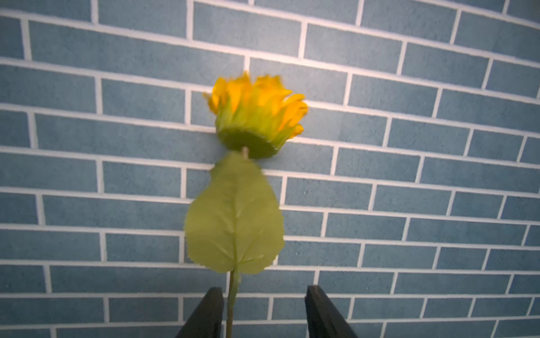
Between the yellow sunflower at (256, 114) and pixel (440, 187), what's closest to the camera? Use a full sentence.
When the yellow sunflower at (256, 114) and pixel (440, 187) are compared by distance to the camera, the closer is the yellow sunflower at (256, 114).
distance from camera to pixel (105, 233)? Use a full sentence.
The range from the camera to pixel (105, 233) is 9.0 inches.
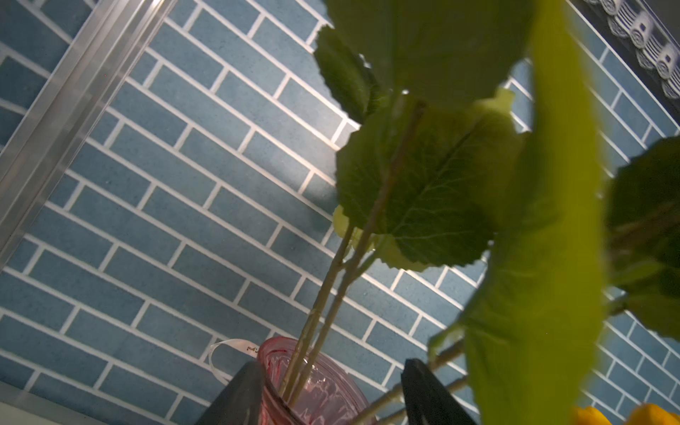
distance from camera to pixel (278, 16)? Use a full sentence.
The range from the camera to pixel (278, 16) is 12.2 inches.
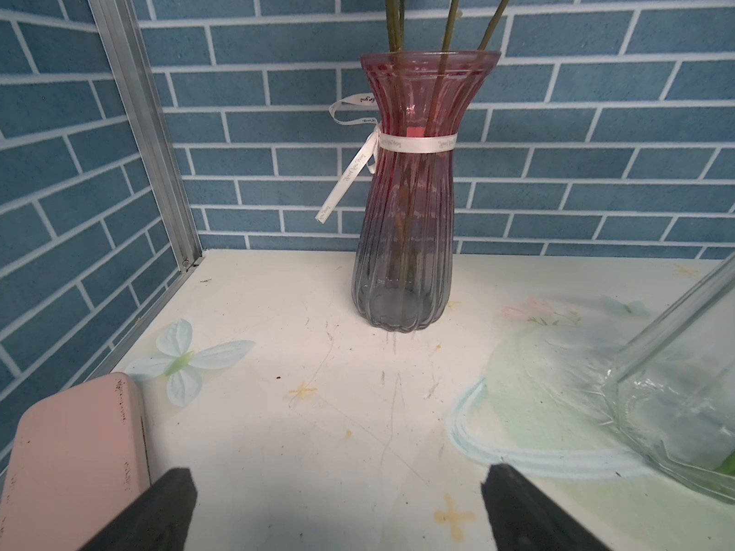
distance from camera to the white ribbon at (417, 143)? Use a full sentence.
The range from the camera to the white ribbon at (417, 143) is 9.6 inches.
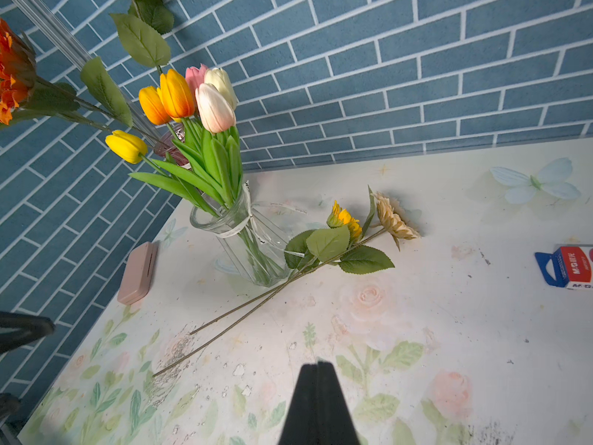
distance from camera to the pink case at (136, 273)? Use a full sentence.
The range from the camera to the pink case at (136, 273) is 25.8 inches.
